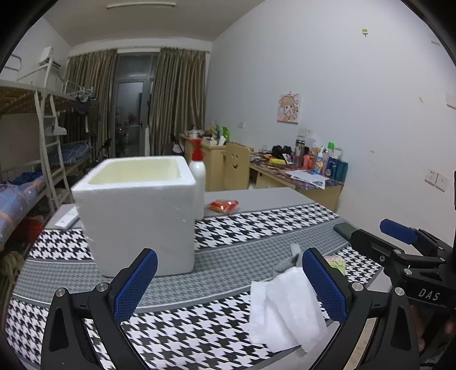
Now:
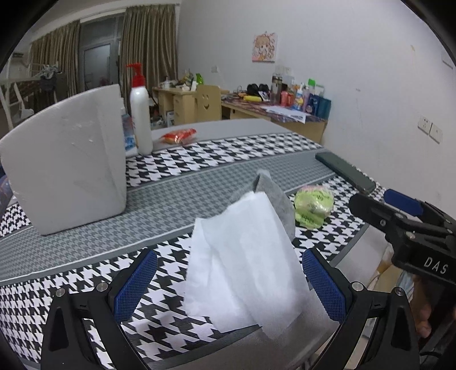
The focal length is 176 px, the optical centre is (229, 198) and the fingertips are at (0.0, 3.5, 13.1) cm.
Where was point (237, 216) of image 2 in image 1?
[285, 282]
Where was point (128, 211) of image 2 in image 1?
[195, 271]
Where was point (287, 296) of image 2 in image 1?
[314, 330]
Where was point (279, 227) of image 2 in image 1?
[310, 289]
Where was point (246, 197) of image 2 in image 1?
[290, 270]
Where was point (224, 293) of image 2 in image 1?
[275, 329]
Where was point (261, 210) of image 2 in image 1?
[300, 279]
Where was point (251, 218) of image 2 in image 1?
[294, 284]
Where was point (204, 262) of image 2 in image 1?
[260, 310]
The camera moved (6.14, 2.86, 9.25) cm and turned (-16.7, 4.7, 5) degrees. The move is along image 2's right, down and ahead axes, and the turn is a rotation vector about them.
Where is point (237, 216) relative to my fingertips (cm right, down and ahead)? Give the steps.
Same point in image 1: (285, 282)
Lens distortion: too large to triangulate
Depth by eye ≈ 16.3 cm
Right of the camera = (x − centre x) × depth / focal length = (237 − 229) × 16.3 / 176 = 0.7 cm
Down from the camera = (y − centre y) × depth / focal length = (216 − 198) × 16.3 / 176 = 1.7 cm
From the fingertips = (right, down, depth) − fingertips = (0.7, 1.7, 16.3) − (0.0, 3.5, 13.1) = (0.7, -1.8, 3.2) cm
Between the fingers? no
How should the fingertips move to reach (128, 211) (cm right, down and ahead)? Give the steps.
Same point in image 1: (195, 271)
Lens distortion: too large to triangulate
Depth by eye ≈ 20.9 cm
Right of the camera ≈ -13.7 cm
Down from the camera ≈ 1.8 cm
From the fingertips = (right, down, depth) − fingertips = (-13.7, 1.8, 20.9) − (0.0, 3.5, 13.1) = (-13.7, -1.7, 7.8) cm
Between the fingers? no
